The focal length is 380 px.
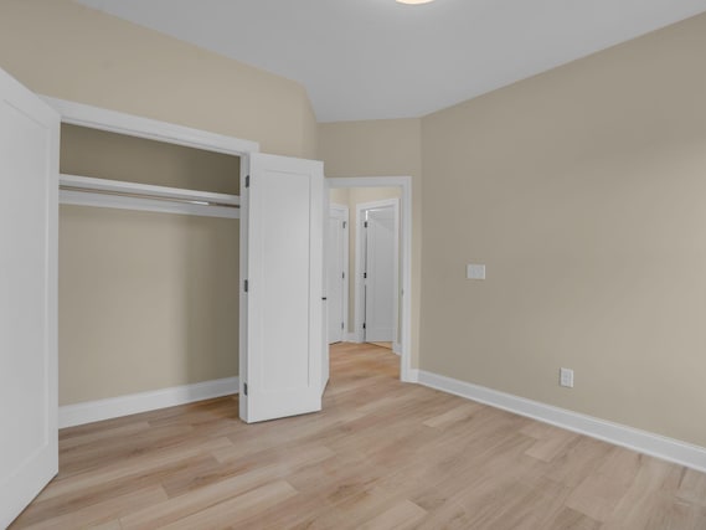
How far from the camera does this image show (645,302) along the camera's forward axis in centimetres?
259

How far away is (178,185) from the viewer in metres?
3.22

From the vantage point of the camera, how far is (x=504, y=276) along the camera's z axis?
3317mm

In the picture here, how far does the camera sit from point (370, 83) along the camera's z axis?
127 inches

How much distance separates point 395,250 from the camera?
5781mm

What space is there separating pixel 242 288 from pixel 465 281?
6.72ft

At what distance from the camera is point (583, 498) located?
2.03 metres

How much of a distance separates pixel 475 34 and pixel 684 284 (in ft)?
6.85

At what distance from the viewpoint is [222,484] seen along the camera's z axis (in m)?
2.03

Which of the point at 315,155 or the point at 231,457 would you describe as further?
the point at 315,155

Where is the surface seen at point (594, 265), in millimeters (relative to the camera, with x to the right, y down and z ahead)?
(1741, 1, 2797)

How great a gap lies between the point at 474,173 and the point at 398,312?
91.2 inches

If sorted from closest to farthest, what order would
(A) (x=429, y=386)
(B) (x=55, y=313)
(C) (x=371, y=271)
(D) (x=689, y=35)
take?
(B) (x=55, y=313) → (D) (x=689, y=35) → (A) (x=429, y=386) → (C) (x=371, y=271)

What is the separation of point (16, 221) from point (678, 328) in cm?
375

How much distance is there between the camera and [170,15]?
7.57 ft

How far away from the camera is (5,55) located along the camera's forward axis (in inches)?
77.9

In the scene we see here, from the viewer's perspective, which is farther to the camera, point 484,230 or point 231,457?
point 484,230

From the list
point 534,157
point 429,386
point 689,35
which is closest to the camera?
point 689,35

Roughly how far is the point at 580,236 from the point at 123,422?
3685 mm

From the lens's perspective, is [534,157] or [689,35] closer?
[689,35]

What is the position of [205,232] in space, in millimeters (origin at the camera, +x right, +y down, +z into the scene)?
(-1324, -288, 3308)

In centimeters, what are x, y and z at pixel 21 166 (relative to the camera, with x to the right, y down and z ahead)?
(-156, -46, 170)

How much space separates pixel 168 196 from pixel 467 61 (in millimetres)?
2572
